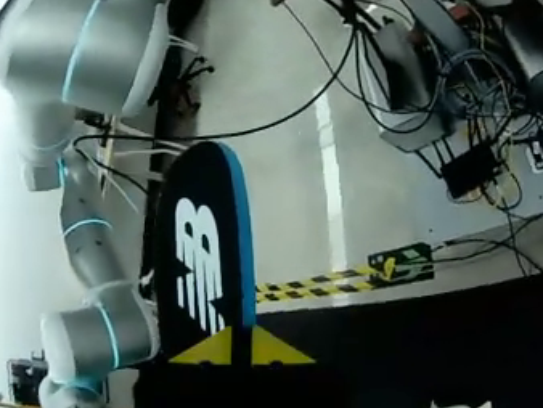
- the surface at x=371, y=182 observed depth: 1.496 m
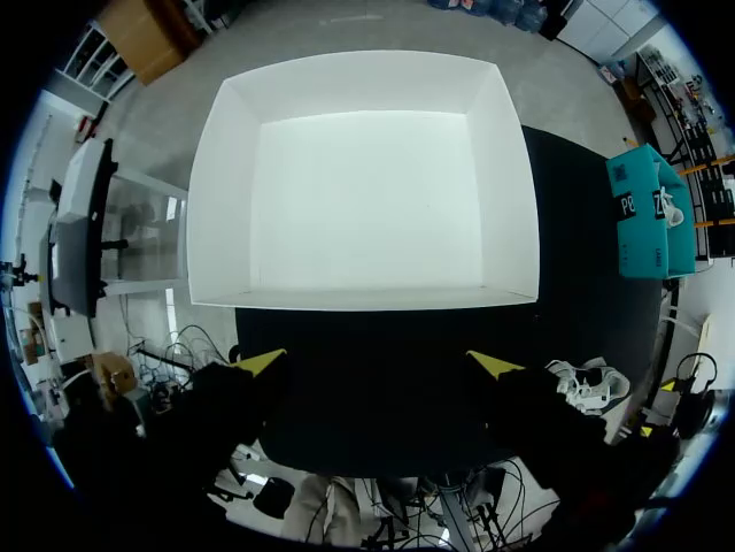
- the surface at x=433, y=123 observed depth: 0.343 m
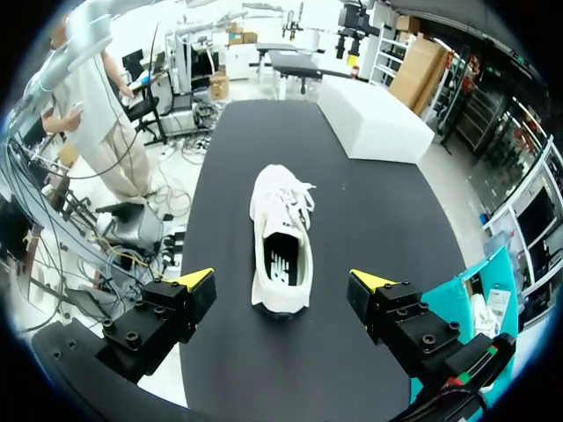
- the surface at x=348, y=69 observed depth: 1.246 m
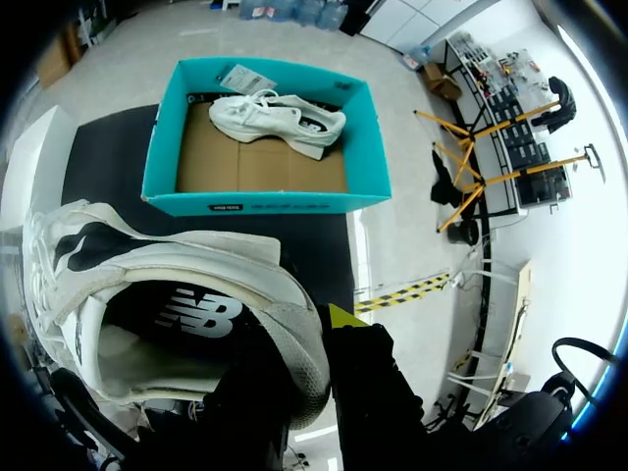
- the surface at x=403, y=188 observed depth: 1.596 m
